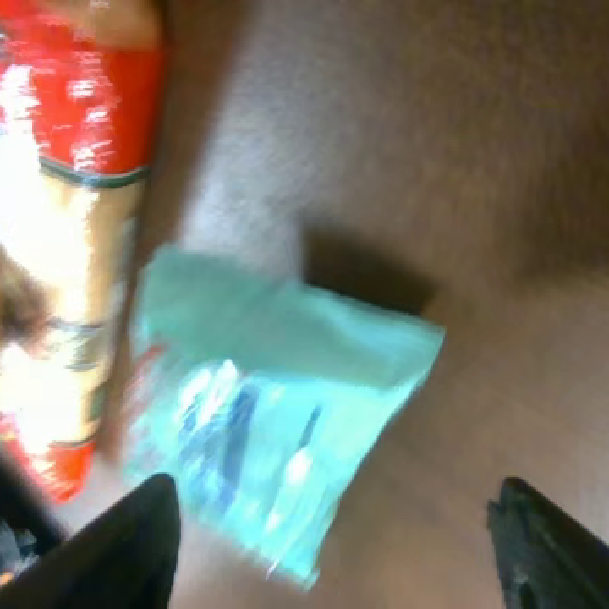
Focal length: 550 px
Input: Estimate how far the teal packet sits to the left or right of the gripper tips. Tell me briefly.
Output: It's 1.2 centimetres to the left.
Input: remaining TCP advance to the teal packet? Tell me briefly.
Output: 3.7 centimetres from the fingertips.
